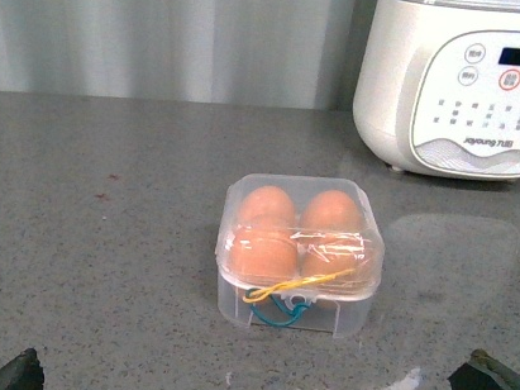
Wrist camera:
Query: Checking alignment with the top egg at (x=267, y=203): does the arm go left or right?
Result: Right.
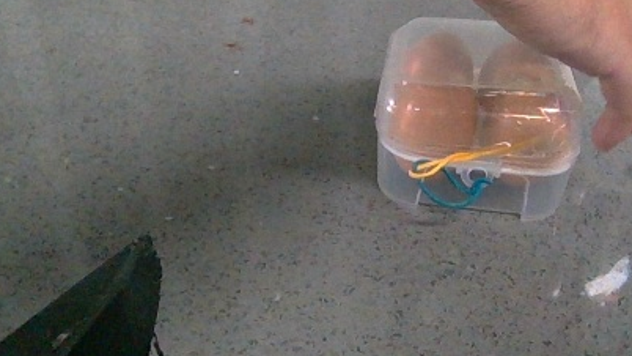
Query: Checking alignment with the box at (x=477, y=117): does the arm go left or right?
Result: Right.
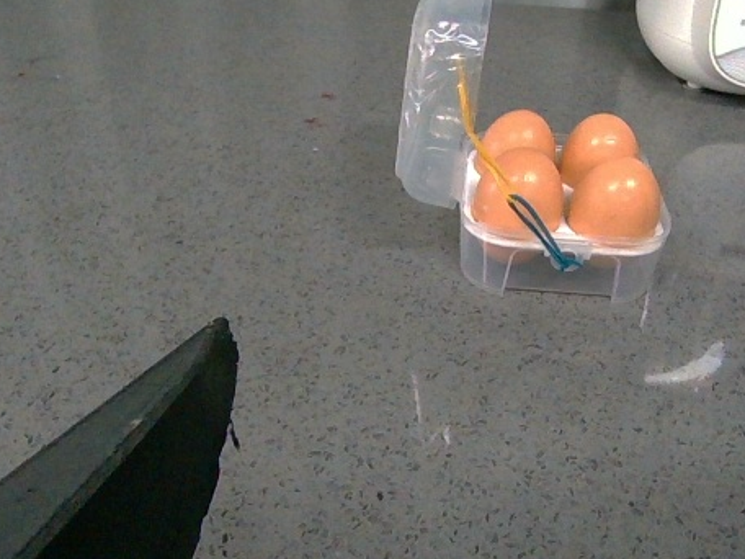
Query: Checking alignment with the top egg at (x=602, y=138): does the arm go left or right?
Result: Right.
